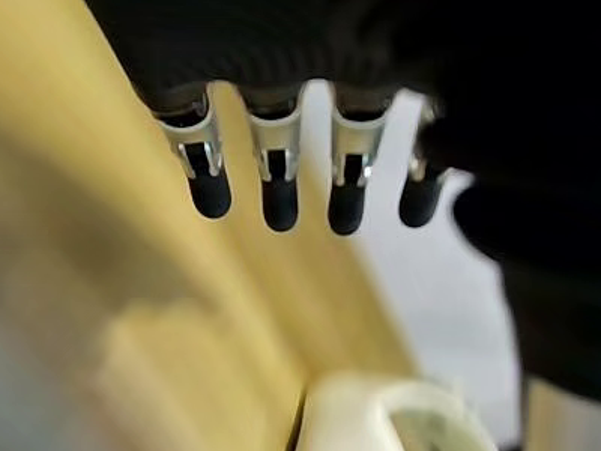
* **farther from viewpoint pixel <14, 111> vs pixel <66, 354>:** pixel <14, 111>
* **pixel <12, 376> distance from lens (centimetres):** 14
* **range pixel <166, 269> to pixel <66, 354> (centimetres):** 7
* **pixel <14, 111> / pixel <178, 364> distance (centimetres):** 9
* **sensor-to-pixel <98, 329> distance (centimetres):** 14
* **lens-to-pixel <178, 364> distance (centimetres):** 16
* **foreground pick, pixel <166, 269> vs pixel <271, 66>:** pixel <271, 66>
